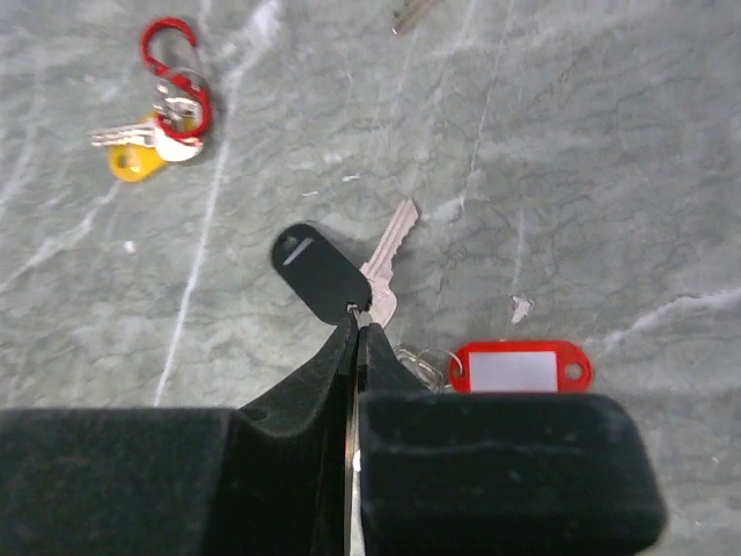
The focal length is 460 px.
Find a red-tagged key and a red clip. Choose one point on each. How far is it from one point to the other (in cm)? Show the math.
Red-tagged key: at (541, 365), depth: about 15.9 cm
Red clip: at (178, 80), depth: about 17.9 cm
Offset across the image: about 17.4 cm
Depth offset = 17.9 - 15.9 = 2.0 cm
Distance = sqrt(offset across the image^2 + depth offset^2) = sqrt(17.4^2 + 2.0^2) = 17.5 cm
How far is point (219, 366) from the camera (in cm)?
19.1
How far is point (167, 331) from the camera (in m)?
0.195
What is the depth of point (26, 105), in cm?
20.5
